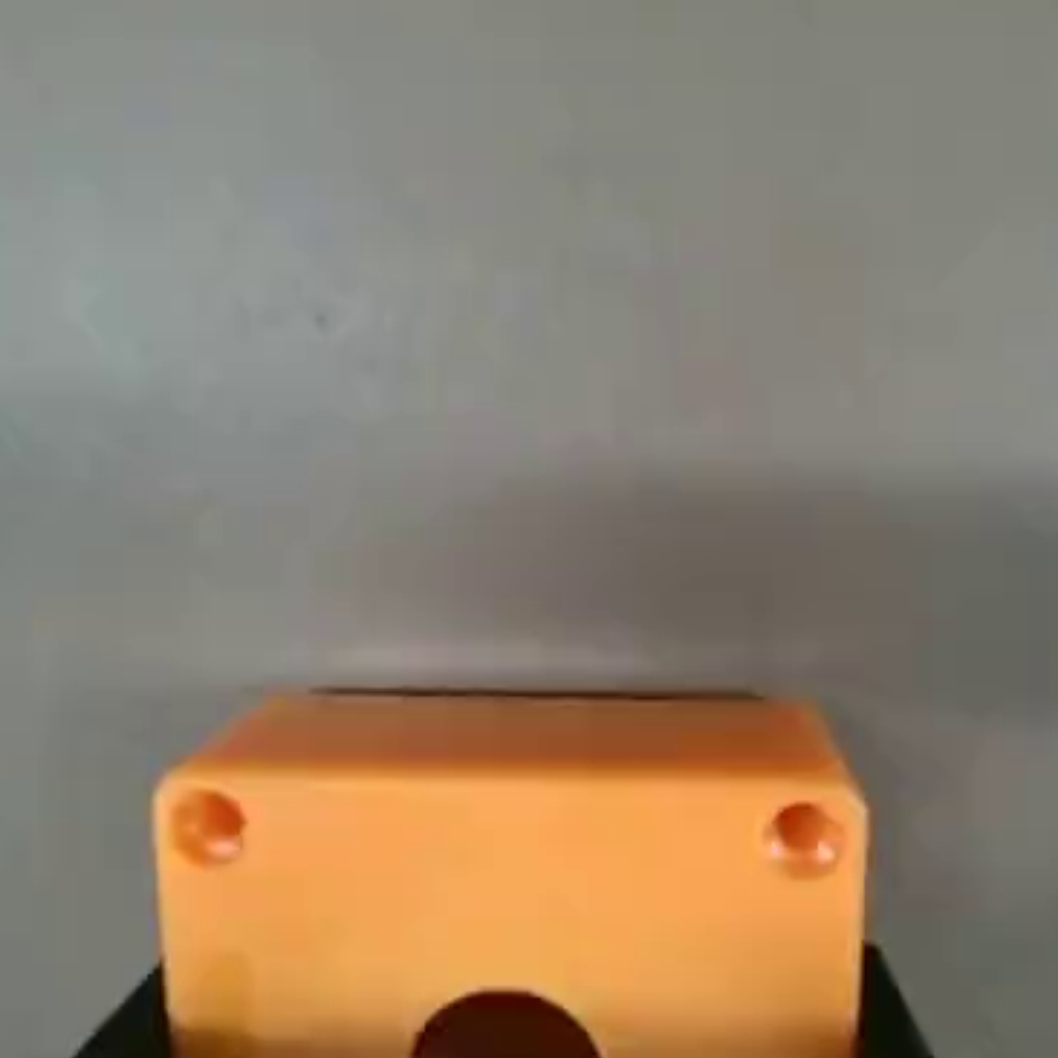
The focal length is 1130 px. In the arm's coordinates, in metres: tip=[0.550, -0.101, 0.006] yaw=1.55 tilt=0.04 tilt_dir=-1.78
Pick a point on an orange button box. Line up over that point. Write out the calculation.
Orange button box: at (513, 975)
Spot straight below the gripper: (532, 972)
Gap right in the image: about 0.003 m
Gap up in the image: about 0.015 m
Image right, in the arm's axes = (cos(yaw), sin(yaw)) = (cos(1.55), sin(1.55)) = (0.021, 1.000)
Image up, in the arm's axes = (-sin(yaw), cos(yaw)) = (-1.000, 0.021)
Move = gap right * image right + gap up * image up = 0.003 * (0.021, 1.000) + 0.015 * (-1.000, 0.021) = (-0.015, 0.003) m
Target = tip + move = (0.550, -0.101) + (-0.015, 0.003) = (0.535, -0.098) m
Distance to move = sqrt((-0.015)^2 + 0.003^2) = 0.015 m
Lined up before moving (within 0.02 m)? 0.015 < 0.02, so yes
